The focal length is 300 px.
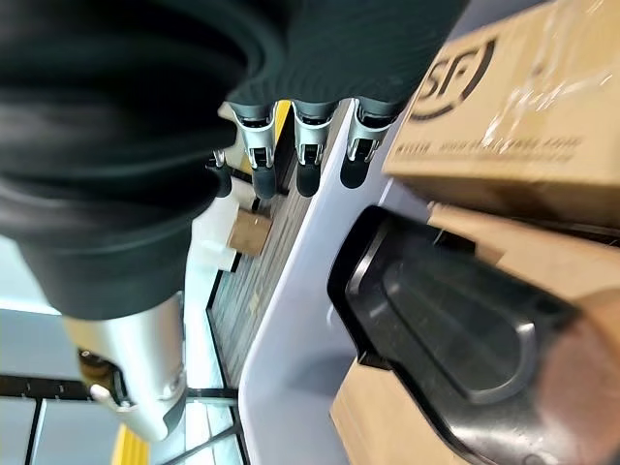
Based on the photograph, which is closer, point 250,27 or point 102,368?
point 250,27

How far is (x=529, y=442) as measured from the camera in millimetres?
179

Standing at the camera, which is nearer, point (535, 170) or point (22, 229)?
point (22, 229)

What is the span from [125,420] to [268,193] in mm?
134

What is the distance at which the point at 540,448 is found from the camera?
0.174 meters

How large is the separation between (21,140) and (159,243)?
0.085 feet

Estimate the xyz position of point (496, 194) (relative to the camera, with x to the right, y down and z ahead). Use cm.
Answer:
(14.0, -3.8, 21.3)

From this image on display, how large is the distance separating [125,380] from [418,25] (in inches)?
4.28

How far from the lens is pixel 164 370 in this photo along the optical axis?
0.084 metres

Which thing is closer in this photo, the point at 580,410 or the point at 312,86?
the point at 312,86

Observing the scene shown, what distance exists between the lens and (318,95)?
0.085 m

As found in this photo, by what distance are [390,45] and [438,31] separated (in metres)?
0.011

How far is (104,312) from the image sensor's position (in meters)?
0.065

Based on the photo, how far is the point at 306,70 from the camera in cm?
7.3

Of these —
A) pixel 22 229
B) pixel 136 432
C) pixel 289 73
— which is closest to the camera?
pixel 22 229

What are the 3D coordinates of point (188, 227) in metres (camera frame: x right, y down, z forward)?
(-0.023, -0.005, 0.065)

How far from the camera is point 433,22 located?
65 millimetres

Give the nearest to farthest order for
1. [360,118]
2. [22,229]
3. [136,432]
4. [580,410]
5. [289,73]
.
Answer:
[22,229]
[289,73]
[136,432]
[360,118]
[580,410]

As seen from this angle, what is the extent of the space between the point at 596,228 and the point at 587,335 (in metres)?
0.076

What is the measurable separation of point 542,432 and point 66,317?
0.239 metres

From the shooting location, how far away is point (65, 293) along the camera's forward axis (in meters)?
0.060

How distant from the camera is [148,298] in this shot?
6.8 centimetres

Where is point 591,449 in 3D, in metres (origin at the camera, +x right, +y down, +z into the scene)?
(0.154, 0.104, 0.155)
